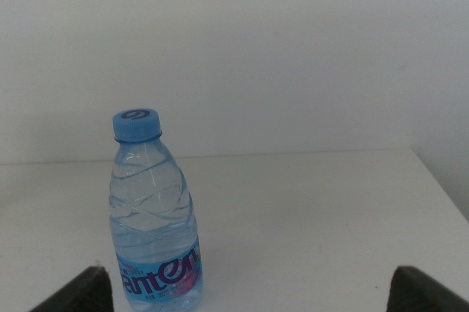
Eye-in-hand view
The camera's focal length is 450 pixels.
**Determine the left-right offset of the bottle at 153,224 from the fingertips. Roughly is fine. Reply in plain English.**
Centering the tool tip on the bottle at 153,224 calls for a sideways translation of 6cm left.

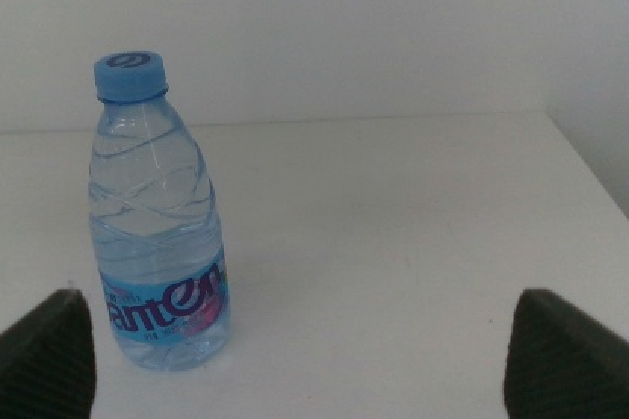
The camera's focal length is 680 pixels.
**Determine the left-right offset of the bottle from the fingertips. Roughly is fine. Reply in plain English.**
Centering the tool tip on the bottle calls for a sideways translation of 6cm left.

